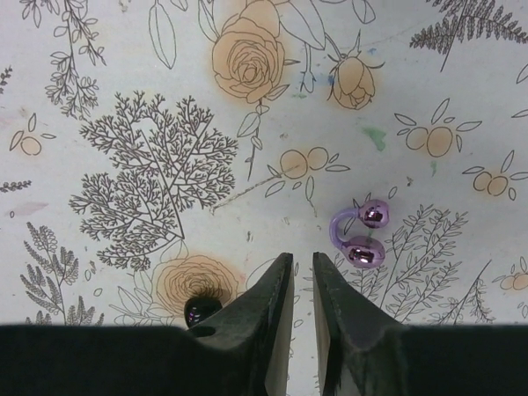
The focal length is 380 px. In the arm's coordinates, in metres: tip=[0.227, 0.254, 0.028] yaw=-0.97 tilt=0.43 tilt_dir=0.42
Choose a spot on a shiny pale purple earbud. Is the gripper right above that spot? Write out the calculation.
Shiny pale purple earbud: at (362, 250)
Spot straight below the gripper: (298, 231)
Error right in the image ≈ 0.027 m
Error up in the image ≈ -0.004 m
Image right, in the arm's axes = (cos(yaw), sin(yaw)) = (cos(-0.97), sin(-0.97)) = (0.565, -0.825)
Image up, in the arm's axes = (-sin(yaw), cos(yaw)) = (0.825, 0.565)
Move = error right * image right + error up * image up = 0.027 * (0.565, -0.825) + (-0.004) * (0.825, 0.565) = (0.012, -0.025) m
New position = tip + move = (0.227, 0.254) + (0.012, -0.025) = (0.239, 0.229) m
Distance to move = sqrt(0.012^2 + (-0.025)^2) = 0.028 m
Lined up (within 0.02 m)? 0.028 >= 0.02, so no
